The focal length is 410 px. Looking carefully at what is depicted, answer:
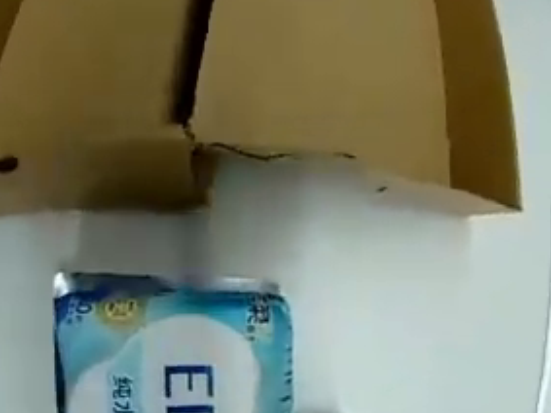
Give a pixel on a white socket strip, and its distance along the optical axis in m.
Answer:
(546, 400), 0.202 m

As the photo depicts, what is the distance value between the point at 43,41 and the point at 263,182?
0.174 m

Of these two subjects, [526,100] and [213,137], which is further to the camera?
[526,100]

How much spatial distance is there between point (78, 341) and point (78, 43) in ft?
0.596

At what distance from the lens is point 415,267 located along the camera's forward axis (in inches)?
8.35

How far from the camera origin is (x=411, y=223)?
0.217 metres

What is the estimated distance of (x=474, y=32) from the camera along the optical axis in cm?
21.8

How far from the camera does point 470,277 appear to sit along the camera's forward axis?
214mm

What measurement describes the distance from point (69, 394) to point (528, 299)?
9.84 inches

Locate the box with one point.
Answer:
[205,30]

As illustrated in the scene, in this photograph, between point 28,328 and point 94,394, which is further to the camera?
point 28,328

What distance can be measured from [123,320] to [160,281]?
58 mm

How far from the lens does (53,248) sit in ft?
0.648

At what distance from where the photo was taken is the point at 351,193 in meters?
0.217

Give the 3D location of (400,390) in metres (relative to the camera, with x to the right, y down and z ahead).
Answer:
(0.067, 0.097, 0.196)

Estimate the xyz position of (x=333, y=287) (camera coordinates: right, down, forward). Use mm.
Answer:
(30, 41, 206)

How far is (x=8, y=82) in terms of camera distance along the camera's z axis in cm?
21.3

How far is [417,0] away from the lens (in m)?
0.235
